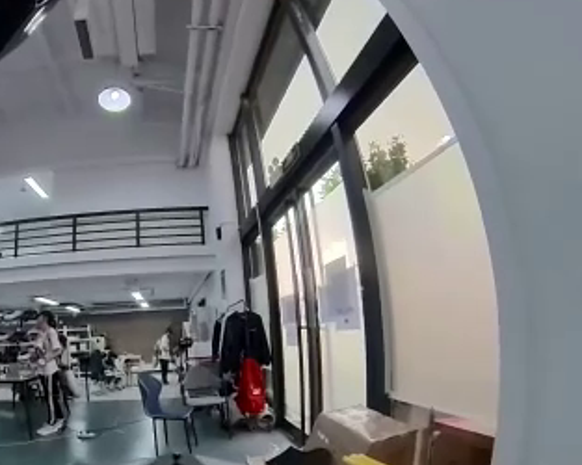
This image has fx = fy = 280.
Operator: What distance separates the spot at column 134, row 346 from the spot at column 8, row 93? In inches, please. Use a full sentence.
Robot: Measured in 3D, the distance from the spot at column 134, row 346 to the spot at column 8, row 93 is 207.1 in.
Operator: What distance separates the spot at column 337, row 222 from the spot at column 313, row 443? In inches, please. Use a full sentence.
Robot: Measured in 3D, the distance from the spot at column 337, row 222 to the spot at column 313, row 443 is 58.6 in.
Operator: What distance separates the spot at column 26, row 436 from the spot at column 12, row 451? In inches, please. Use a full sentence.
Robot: Measured in 3D, the distance from the spot at column 26, row 436 to the spot at column 12, row 451 is 18.4 in.
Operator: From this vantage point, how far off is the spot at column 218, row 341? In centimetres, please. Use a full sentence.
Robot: From the lens, the spot at column 218, row 341 is about 319.5 cm away.
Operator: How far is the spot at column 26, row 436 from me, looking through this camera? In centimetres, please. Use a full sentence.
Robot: The z-distance from the camera to the spot at column 26, row 436 is 156.0 cm.
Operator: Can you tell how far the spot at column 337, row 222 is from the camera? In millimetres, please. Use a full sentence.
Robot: The spot at column 337, row 222 lies at roughly 2210 mm from the camera.
